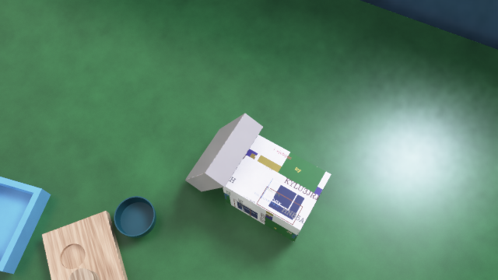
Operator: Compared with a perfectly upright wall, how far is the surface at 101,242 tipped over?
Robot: 90°
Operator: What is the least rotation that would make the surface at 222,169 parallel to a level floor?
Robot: 24°
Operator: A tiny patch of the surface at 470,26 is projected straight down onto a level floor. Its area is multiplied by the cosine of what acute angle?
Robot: 90°
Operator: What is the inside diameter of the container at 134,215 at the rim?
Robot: 4 cm
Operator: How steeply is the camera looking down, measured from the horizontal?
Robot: 67°
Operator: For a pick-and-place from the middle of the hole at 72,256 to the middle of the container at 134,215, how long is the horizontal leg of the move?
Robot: 8 cm
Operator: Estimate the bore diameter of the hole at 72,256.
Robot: 3 cm
